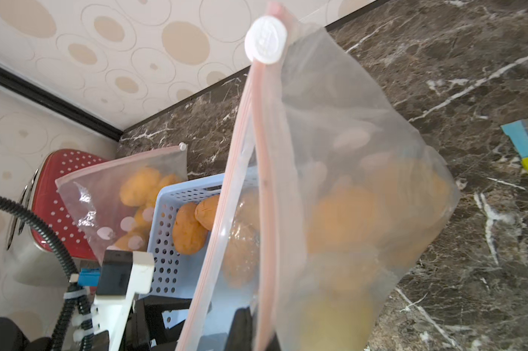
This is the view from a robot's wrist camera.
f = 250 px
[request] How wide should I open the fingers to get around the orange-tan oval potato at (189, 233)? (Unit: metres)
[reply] 0.054 metres
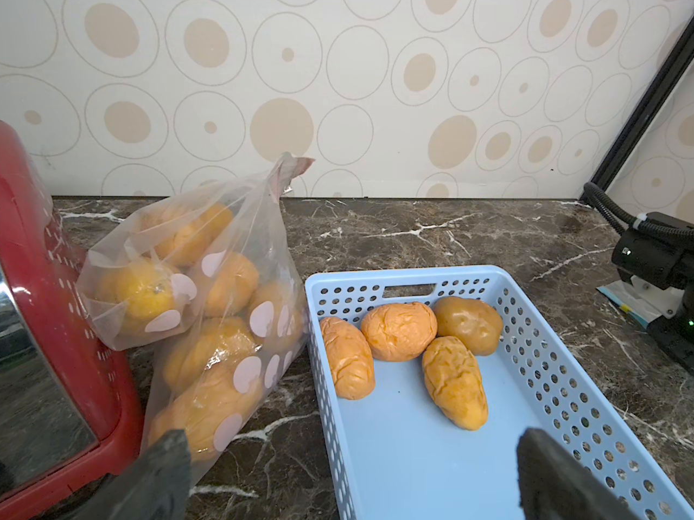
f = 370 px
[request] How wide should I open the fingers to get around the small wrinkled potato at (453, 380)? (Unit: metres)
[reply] 0.054 metres
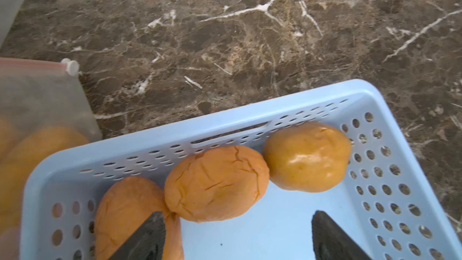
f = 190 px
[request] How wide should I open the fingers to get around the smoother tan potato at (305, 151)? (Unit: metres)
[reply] 0.075 metres
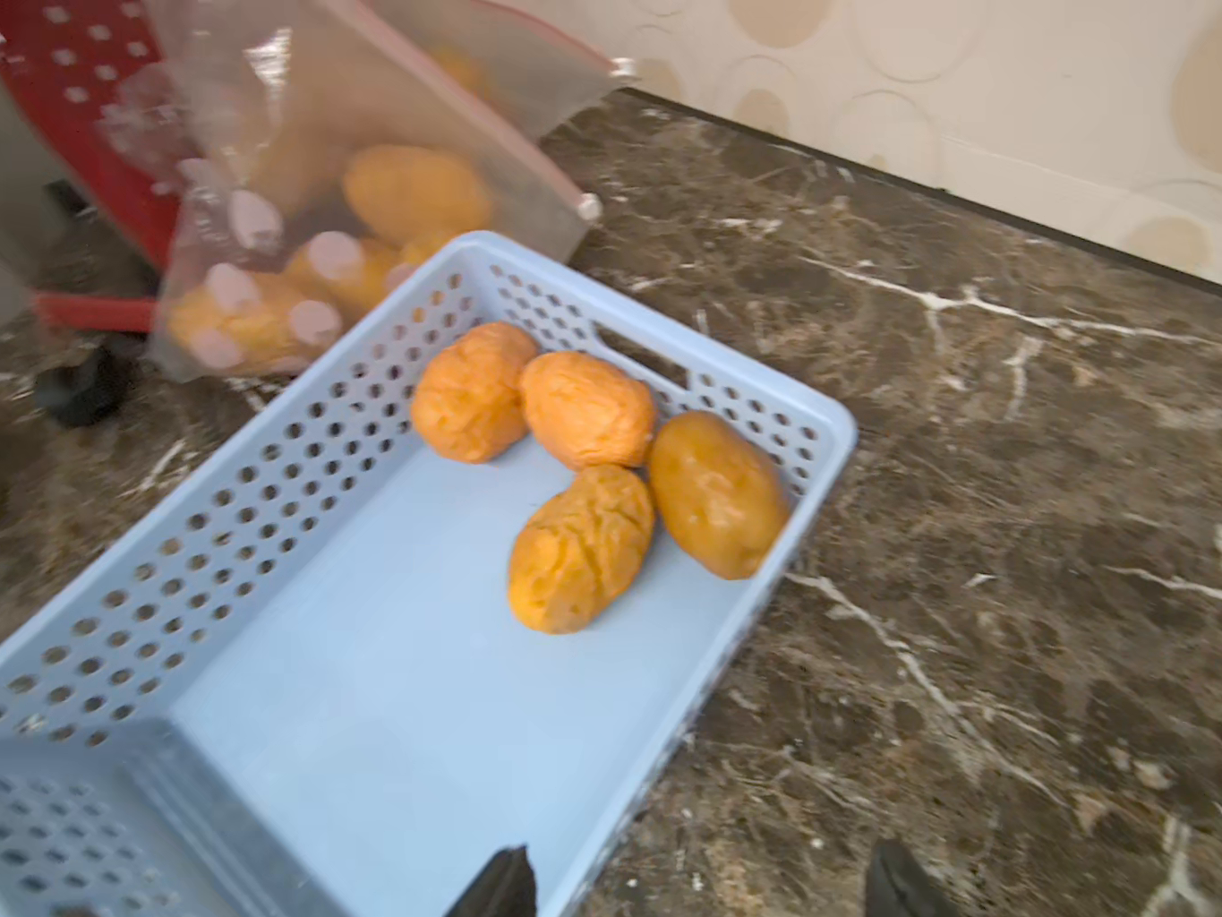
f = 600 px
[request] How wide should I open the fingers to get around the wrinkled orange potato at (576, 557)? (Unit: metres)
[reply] 0.056 metres
